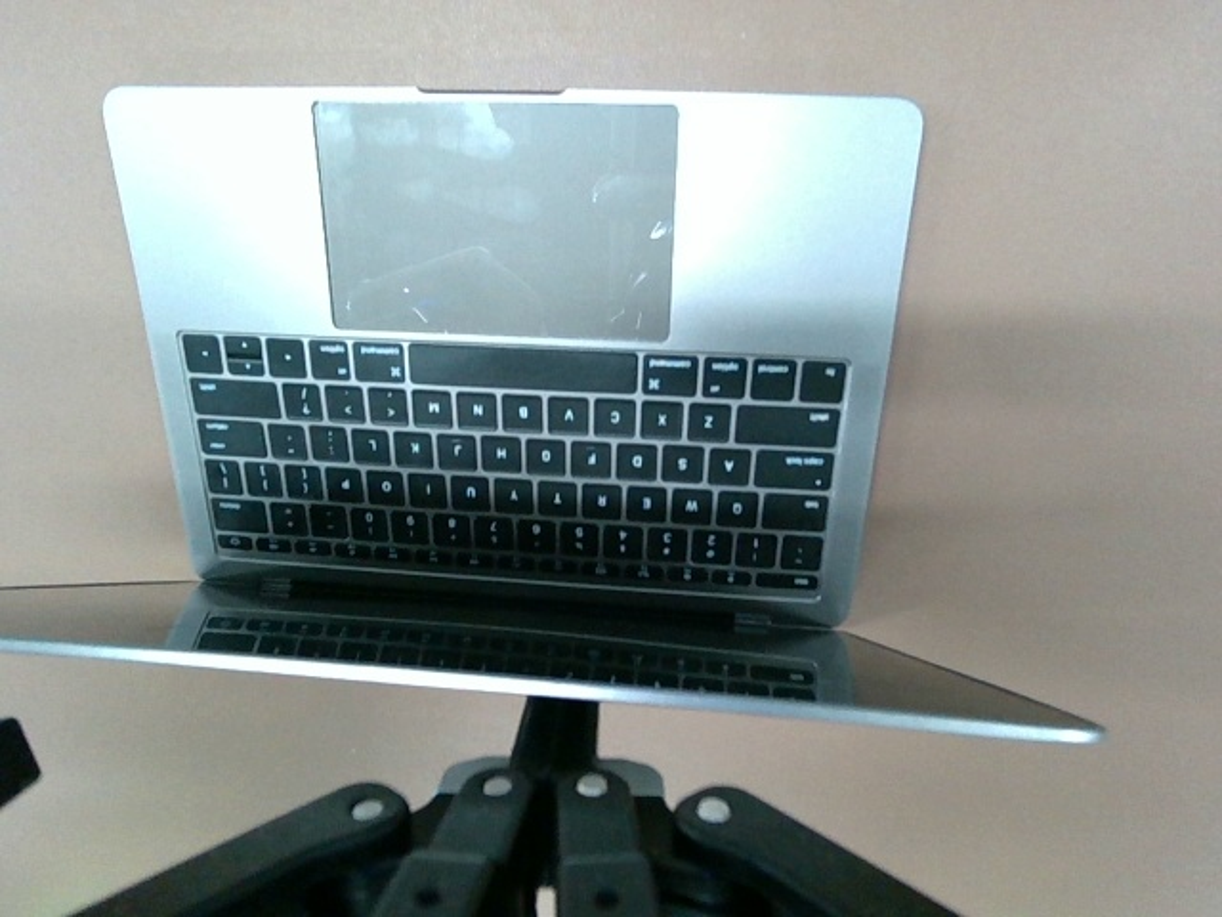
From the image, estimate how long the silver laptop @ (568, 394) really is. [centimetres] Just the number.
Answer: 30
